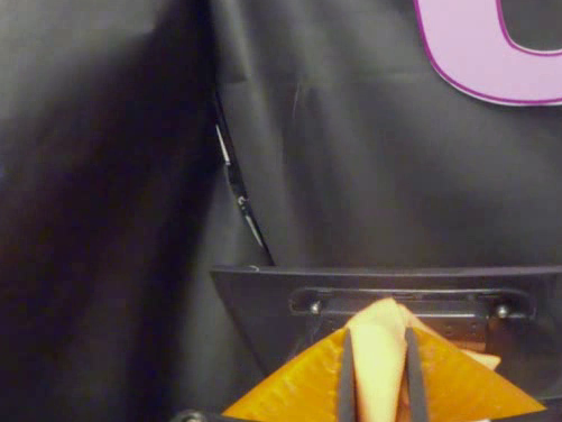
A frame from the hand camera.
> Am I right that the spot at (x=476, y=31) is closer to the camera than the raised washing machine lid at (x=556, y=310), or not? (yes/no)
No
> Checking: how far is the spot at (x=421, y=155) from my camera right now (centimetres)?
That's 43.7 centimetres.
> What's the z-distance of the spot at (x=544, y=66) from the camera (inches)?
It's about 11.7 inches away.
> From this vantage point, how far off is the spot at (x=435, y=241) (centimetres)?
The depth is 48.9 centimetres.
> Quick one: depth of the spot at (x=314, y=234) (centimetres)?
Estimated at 48.9 centimetres.
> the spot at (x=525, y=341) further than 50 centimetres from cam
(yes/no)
No
